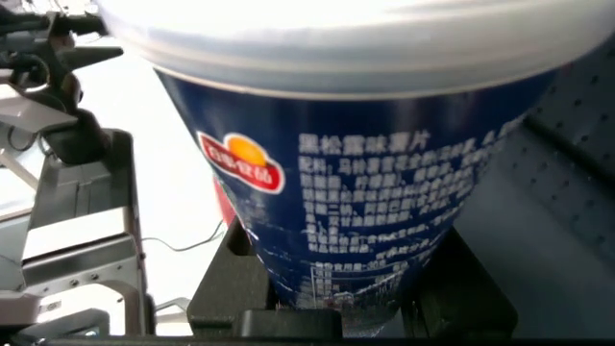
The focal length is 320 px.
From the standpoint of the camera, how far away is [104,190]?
52.3 centimetres

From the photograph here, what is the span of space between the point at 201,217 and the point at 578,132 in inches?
53.00

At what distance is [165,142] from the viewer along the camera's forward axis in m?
1.723

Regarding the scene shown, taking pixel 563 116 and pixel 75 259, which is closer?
pixel 563 116

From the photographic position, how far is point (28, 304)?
40.3 centimetres

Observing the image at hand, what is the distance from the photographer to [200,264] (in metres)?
1.272

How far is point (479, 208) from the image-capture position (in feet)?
1.086

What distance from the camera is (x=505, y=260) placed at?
0.973 feet

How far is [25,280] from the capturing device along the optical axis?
436 millimetres

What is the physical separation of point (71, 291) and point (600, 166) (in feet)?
2.098

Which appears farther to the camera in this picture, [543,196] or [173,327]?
[173,327]

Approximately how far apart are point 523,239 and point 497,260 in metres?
0.039

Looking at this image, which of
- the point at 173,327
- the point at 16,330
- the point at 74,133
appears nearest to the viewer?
the point at 16,330

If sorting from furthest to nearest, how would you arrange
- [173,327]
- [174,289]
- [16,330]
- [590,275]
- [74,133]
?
[174,289]
[173,327]
[74,133]
[16,330]
[590,275]

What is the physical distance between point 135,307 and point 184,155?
1.331 meters

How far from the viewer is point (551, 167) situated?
1.067 ft

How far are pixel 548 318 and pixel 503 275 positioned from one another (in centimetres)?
4.5

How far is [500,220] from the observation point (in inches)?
12.63

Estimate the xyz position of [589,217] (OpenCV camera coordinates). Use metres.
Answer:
(0.279, 0.045, 0.306)

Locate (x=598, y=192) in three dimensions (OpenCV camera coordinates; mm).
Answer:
(282, 20, 300)

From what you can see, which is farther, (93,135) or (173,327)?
(173,327)

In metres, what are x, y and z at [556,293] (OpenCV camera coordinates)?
(0.225, 0.109, 0.279)

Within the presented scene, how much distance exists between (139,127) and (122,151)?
1396 millimetres
